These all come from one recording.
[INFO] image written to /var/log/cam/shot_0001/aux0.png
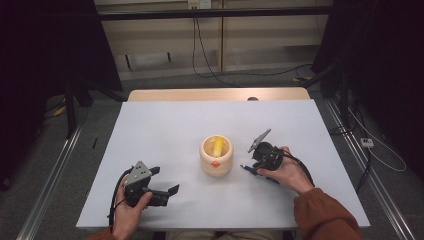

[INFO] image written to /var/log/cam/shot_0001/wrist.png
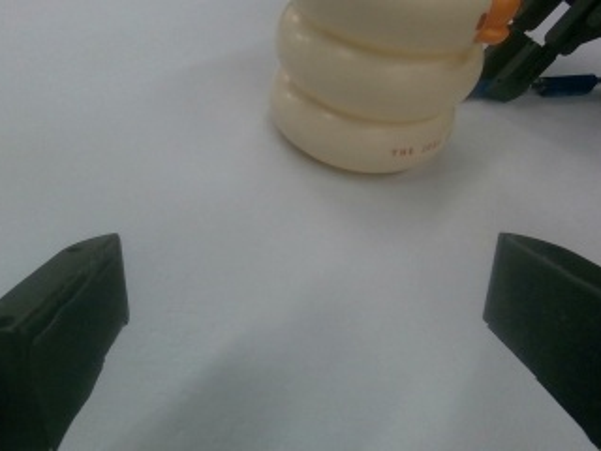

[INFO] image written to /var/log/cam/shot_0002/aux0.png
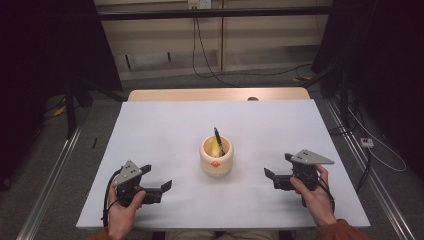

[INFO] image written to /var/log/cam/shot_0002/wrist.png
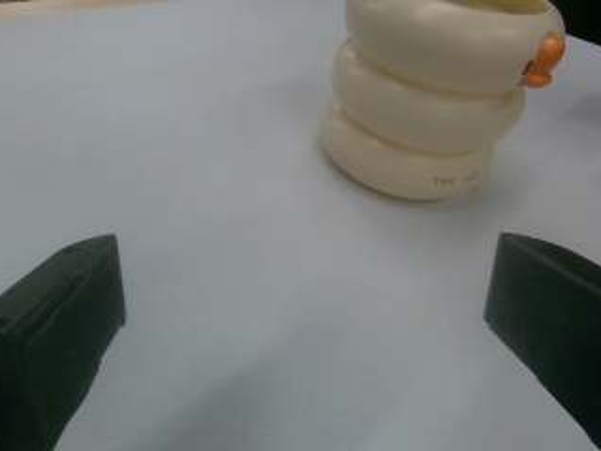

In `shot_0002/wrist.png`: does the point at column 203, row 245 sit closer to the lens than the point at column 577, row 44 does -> yep
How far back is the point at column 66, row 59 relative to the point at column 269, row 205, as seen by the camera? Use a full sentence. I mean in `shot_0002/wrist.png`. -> The difference in camera distance, the point at column 66, row 59 minus the point at column 269, row 205, is 0.072 m.
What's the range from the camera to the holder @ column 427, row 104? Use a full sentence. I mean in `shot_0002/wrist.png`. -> The picture puts the holder @ column 427, row 104 at a depth of 0.193 m.
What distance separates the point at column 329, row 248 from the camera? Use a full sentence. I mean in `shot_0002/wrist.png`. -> Looking through the camera, the point at column 329, row 248 is about 0.201 m away.
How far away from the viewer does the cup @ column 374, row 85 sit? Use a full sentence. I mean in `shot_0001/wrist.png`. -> The distance from the camera to the cup @ column 374, row 85 is 0.177 m.
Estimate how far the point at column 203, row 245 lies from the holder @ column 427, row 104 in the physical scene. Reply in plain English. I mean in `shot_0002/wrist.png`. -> Straight-line distance, the holder @ column 427, row 104 to the point at column 203, row 245: 0.122 m.
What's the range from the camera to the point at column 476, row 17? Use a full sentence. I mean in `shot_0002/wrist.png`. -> The point at column 476, row 17 appears at a camera distance of 0.171 m.
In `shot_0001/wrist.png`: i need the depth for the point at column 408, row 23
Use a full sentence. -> The camera is separated from the point at column 408, row 23 by 0.157 m.
